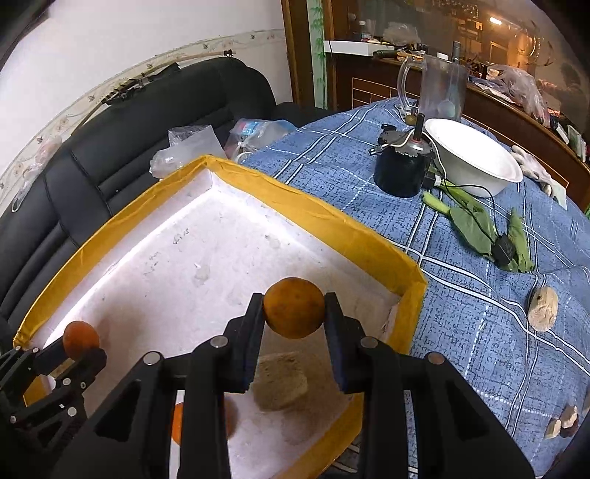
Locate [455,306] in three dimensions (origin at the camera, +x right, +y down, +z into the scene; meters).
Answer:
(0.117, 0.046, 0.127)

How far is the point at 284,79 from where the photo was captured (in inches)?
40.80

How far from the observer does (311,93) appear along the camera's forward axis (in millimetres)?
1006

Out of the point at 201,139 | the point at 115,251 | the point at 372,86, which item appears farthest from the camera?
the point at 372,86

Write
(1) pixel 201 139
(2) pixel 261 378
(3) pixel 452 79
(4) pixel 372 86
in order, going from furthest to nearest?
(4) pixel 372 86 > (1) pixel 201 139 > (3) pixel 452 79 > (2) pixel 261 378

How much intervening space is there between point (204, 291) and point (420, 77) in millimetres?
786

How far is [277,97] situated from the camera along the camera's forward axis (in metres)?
1.079

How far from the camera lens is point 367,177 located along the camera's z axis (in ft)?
0.712

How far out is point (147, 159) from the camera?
60.9 cm

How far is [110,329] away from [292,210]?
0.565 feet

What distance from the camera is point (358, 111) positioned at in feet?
1.036

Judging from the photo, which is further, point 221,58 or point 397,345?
point 221,58

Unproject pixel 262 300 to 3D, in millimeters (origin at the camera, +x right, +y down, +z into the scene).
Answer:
(-15, 28, 109)

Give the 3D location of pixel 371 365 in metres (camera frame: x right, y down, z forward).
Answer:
(0.026, 0.040, 0.064)

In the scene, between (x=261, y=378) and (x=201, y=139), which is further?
(x=201, y=139)

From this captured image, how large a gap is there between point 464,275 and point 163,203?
0.260m

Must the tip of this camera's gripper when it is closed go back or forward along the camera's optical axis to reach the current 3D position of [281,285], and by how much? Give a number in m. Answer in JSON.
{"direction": "back", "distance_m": 0.021}

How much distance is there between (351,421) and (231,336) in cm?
6.8

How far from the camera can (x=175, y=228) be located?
0.183 meters

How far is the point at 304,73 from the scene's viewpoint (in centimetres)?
89.7

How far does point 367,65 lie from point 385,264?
2.727 feet

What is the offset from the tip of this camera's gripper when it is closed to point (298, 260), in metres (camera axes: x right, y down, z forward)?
(0.003, -0.024, 0.030)

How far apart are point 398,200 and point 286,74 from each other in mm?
1248

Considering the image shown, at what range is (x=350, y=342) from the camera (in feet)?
0.251

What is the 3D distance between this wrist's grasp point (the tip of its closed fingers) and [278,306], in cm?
3.1

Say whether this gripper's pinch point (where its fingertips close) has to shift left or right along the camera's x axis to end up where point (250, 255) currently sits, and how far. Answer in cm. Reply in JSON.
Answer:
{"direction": "left", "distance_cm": 3.1}

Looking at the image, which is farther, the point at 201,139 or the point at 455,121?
the point at 201,139
